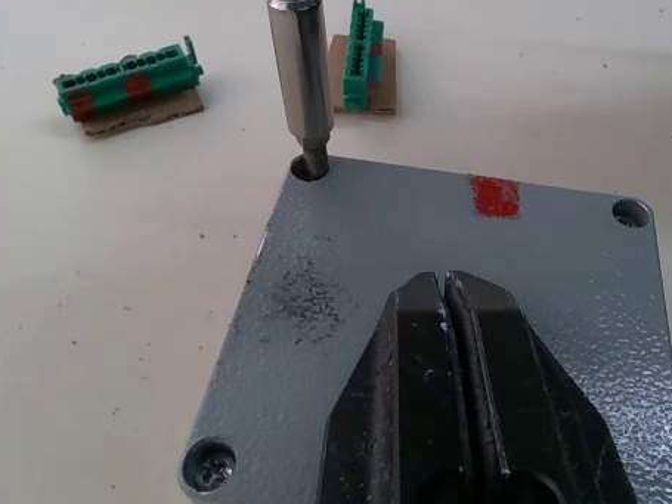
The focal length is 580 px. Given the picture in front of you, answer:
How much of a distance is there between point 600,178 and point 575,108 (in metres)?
0.036

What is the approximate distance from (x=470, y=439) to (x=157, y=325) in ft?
0.405

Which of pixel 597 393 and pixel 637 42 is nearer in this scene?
pixel 597 393

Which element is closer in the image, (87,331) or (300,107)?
(300,107)

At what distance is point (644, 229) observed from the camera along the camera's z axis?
0.372ft

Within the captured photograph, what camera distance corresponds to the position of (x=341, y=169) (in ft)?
0.423

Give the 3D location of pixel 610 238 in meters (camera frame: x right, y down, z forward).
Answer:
(0.055, -0.003, 0.113)

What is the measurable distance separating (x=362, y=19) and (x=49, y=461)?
0.182 meters

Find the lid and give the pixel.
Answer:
[344, 365]

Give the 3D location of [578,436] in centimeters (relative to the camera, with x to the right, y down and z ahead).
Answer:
(2.7, 2.1, 6.3)

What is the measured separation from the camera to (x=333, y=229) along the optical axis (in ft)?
0.391

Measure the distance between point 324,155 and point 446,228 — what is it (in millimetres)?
32

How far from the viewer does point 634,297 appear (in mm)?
105

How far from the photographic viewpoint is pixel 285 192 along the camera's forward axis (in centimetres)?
12.7

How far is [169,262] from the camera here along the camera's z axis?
18.2 centimetres

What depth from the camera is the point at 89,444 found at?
0.497 feet

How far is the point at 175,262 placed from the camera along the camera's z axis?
0.182 meters

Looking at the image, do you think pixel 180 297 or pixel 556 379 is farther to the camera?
pixel 180 297
